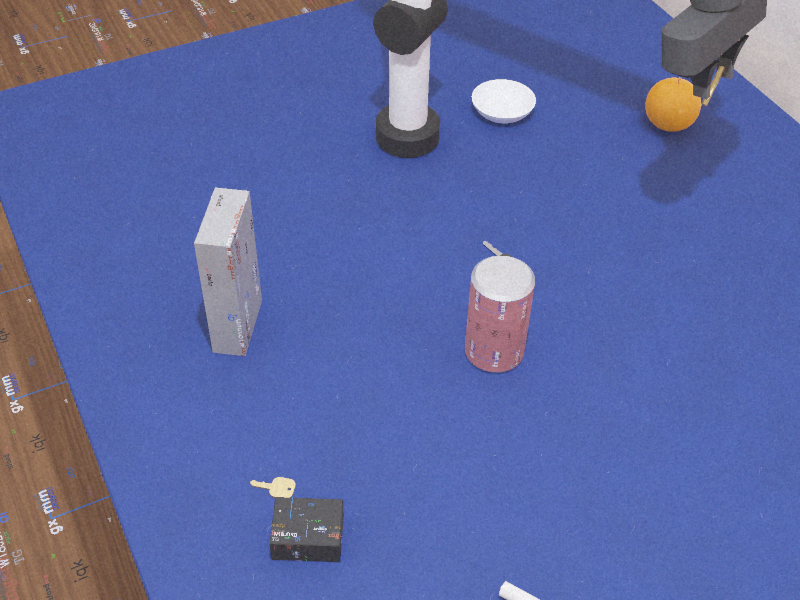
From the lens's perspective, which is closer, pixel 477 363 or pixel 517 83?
pixel 477 363

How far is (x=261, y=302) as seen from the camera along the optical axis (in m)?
1.247

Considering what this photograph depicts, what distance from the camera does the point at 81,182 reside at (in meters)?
1.385

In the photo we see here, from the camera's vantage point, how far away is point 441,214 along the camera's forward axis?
1355 millimetres

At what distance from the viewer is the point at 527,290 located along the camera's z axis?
3.615ft

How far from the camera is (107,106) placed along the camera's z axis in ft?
4.902

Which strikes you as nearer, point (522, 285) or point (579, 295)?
point (522, 285)

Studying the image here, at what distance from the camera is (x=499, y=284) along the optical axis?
1.105 metres

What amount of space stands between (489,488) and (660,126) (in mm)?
622

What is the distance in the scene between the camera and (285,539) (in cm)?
100.4

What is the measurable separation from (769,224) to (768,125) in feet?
0.672

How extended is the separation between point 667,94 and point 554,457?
57.5 centimetres

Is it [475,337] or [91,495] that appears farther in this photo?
[91,495]

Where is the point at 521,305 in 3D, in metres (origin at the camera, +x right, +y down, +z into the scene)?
(0.124, 0.006, 1.106)

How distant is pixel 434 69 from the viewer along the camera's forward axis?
156.6 centimetres

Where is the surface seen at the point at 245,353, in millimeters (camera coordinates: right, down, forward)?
(-170, 59, 1190)

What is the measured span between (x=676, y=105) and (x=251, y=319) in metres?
0.639
